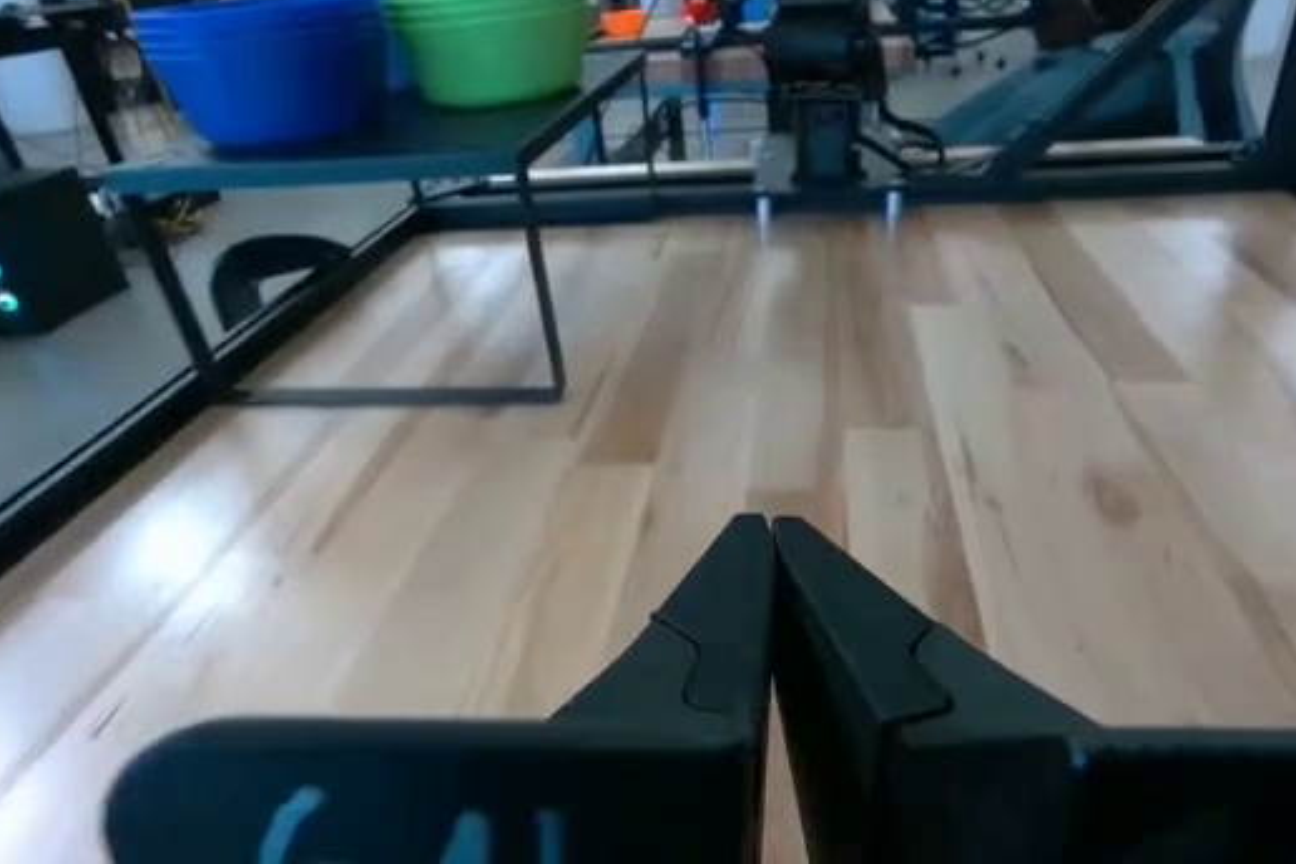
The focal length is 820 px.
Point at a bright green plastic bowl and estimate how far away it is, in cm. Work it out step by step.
Location: (491, 61)
Edge pixels: (415, 68), (585, 50)
Apparent span = sqrt((585 - 415)^2 + (68 - 50)^2) = 171 px
Physical span: about 9.6 cm
Depth = focal length * physical span / apparent span = 820 * 9.6 / 171 = 46.0 cm
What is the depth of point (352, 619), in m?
0.312
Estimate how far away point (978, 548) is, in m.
0.319
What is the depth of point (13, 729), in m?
0.279
